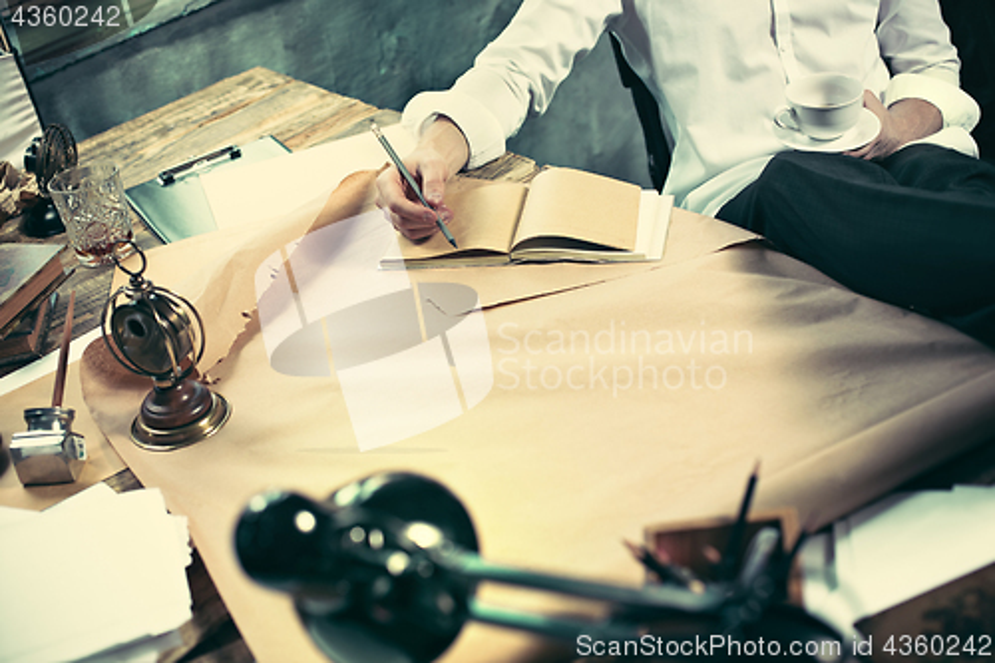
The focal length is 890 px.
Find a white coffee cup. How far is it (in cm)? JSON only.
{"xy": [822, 106], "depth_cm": 101.9}
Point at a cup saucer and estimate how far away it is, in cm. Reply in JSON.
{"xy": [836, 144], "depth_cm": 103.5}
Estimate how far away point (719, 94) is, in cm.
123.4
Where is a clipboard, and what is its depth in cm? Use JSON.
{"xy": [186, 192], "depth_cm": 115.1}
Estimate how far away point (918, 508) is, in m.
0.667
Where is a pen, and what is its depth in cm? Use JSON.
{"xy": [410, 180], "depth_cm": 97.4}
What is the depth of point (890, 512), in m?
0.667
